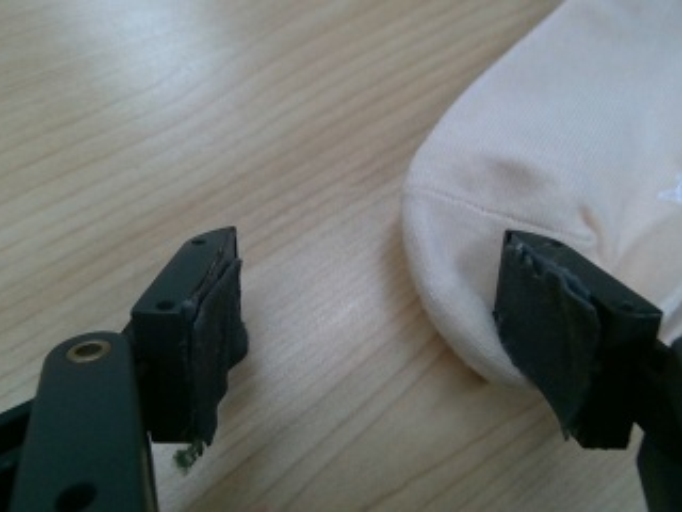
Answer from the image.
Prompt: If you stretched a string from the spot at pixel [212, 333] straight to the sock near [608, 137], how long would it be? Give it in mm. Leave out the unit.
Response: 116

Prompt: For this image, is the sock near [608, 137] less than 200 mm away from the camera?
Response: Yep.

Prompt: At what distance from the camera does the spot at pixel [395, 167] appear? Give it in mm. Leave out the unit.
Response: 135

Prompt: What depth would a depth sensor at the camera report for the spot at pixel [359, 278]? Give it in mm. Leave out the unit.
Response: 117

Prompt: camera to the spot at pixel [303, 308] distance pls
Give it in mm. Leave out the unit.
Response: 112

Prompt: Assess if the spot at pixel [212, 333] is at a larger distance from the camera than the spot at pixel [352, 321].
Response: Nope.

